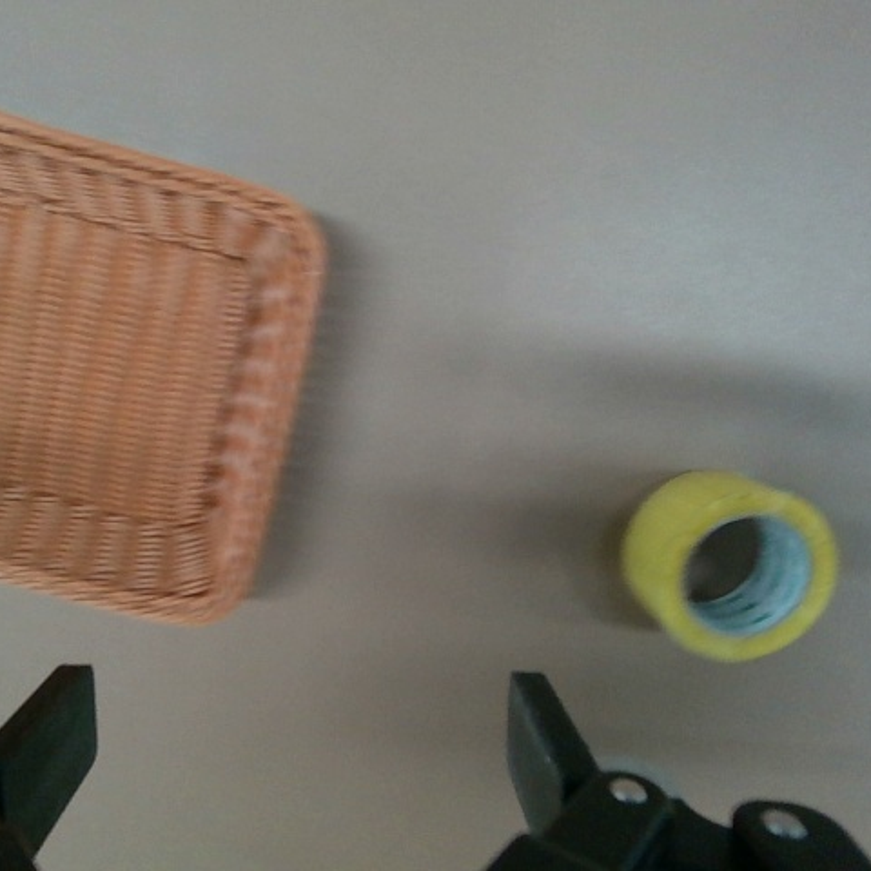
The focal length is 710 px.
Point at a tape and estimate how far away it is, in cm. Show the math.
Pixel: (759, 617)
Endpoints: (697, 651), (757, 484)
Span in the image = sqrt((757 - 697)**2 + (651 - 484)**2) = 177 px
Actual span ~ 10.8 cm
Distance from the camera = focal length * actual span / span in the image = 710 * 10.8 / 177 = 43.3 cm
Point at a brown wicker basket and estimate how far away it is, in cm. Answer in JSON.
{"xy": [37, 331], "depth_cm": 42.2}
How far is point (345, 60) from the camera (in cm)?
39.7
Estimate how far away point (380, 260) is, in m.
0.42
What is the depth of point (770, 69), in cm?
40.3
